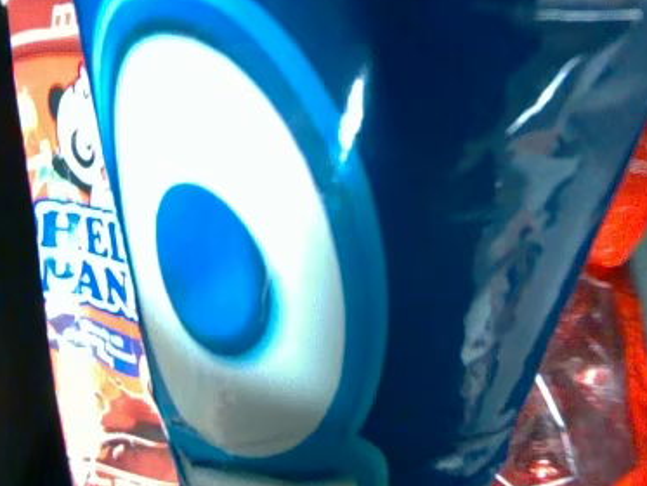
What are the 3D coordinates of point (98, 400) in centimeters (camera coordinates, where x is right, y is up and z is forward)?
(-5.8, -4.0, 14.3)

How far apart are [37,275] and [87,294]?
3.4 cm

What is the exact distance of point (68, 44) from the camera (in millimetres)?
133

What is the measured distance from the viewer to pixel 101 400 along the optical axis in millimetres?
143

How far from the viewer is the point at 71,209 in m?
0.136

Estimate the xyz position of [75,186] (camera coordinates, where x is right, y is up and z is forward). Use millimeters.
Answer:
(-60, 14, 136)

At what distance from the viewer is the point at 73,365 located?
0.469ft

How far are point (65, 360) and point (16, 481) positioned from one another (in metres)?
0.044

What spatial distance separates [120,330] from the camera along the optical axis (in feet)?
0.452

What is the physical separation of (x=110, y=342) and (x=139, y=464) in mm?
32

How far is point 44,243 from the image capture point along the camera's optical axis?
0.140 metres

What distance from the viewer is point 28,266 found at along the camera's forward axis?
15.8 centimetres

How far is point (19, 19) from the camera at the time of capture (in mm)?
135

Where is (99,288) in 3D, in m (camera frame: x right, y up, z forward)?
(-0.055, -0.011, 0.138)

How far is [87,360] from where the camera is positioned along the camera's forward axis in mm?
142
